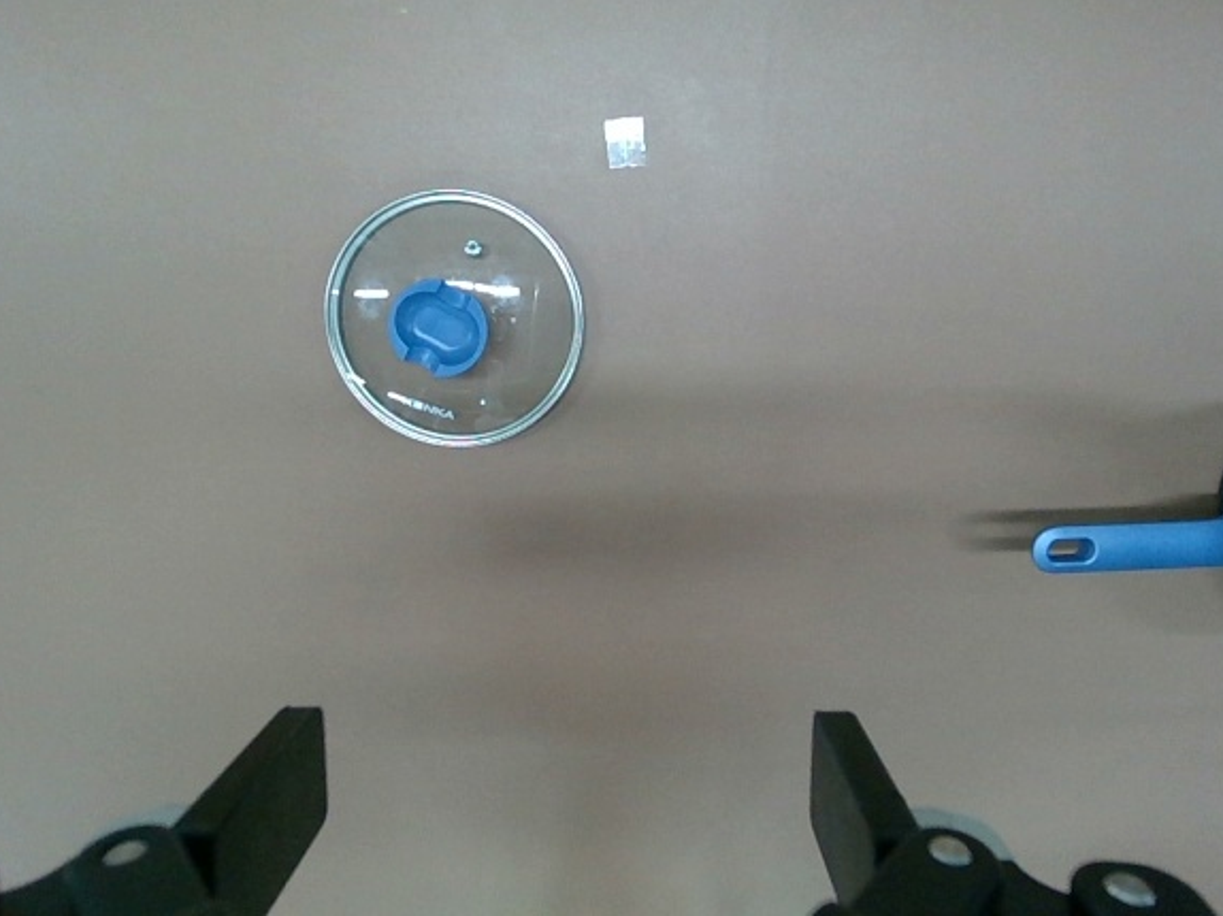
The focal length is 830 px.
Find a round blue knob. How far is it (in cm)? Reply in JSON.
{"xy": [439, 329], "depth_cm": 50.0}
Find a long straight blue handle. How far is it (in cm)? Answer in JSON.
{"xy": [1221, 542], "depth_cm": 49.9}
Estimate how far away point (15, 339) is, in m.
0.556
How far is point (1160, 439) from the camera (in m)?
0.571
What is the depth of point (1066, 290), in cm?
54.9
